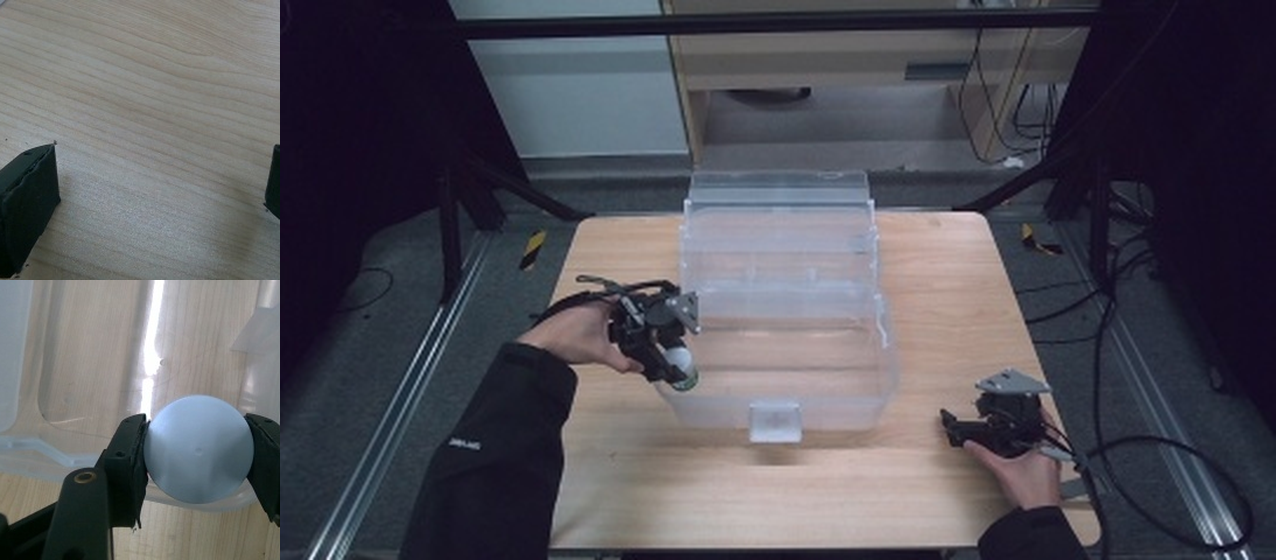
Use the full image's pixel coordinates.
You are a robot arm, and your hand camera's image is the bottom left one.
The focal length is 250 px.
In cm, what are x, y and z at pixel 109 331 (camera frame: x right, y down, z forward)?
(-2.6, -7.5, 22.2)

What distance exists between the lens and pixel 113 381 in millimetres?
224

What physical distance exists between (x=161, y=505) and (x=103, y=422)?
0.089 metres

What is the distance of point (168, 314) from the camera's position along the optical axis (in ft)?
0.692

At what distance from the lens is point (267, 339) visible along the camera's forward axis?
0.197m

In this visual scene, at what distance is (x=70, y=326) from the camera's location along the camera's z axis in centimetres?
22.8

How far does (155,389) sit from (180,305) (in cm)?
7.3

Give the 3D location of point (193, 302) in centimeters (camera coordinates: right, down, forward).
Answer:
(4.4, -9.8, 20.7)

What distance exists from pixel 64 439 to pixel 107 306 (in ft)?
0.401

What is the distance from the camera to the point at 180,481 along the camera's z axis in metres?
0.084

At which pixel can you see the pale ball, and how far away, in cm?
(199, 450), 8.2 cm

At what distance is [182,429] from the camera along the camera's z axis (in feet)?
0.274

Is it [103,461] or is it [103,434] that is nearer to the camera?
[103,461]

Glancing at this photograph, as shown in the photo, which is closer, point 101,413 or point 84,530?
point 84,530

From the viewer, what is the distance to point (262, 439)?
0.079 metres

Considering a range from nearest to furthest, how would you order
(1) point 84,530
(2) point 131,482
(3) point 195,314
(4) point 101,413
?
(1) point 84,530
(2) point 131,482
(3) point 195,314
(4) point 101,413

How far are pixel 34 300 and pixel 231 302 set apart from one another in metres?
0.170

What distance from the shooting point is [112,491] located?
0.075 m
